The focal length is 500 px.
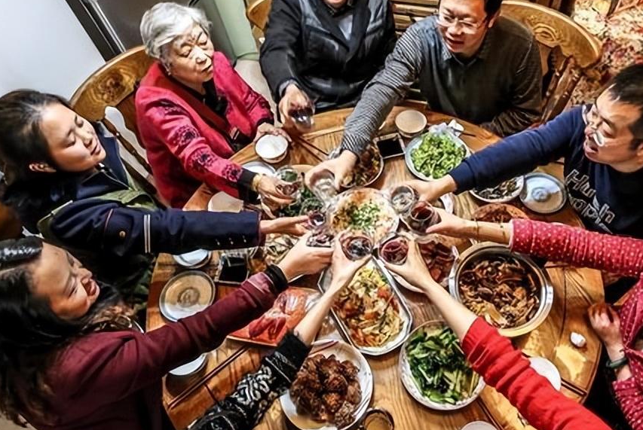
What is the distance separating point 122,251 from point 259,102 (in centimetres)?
112

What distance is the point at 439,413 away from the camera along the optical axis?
1.43 metres

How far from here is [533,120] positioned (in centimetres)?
238

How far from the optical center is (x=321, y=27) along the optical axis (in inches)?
105

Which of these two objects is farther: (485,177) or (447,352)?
(485,177)

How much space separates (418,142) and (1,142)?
1.50 meters

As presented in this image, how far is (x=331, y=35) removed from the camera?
8.75 ft

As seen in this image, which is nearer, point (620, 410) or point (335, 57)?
point (620, 410)

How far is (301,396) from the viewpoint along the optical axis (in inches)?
58.6

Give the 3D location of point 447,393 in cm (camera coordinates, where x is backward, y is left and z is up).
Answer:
(-146, -38, -54)

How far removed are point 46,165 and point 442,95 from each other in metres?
1.73

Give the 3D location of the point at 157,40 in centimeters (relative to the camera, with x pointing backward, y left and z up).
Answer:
(-218, 67, 73)

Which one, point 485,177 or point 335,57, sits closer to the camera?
point 485,177

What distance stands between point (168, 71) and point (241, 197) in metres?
0.70

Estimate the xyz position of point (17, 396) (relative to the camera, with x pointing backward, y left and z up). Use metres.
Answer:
(-1.43, 0.82, -0.50)

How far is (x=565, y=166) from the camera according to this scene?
6.41ft

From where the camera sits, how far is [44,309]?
1384 mm

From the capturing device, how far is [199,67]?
7.35 ft

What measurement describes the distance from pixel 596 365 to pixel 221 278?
128cm

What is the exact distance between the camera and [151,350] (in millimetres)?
1474

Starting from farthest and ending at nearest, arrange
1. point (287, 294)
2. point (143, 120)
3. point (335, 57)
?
point (335, 57)
point (143, 120)
point (287, 294)

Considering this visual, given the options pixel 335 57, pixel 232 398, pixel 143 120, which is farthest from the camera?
pixel 335 57

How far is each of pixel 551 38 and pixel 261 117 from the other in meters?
1.52
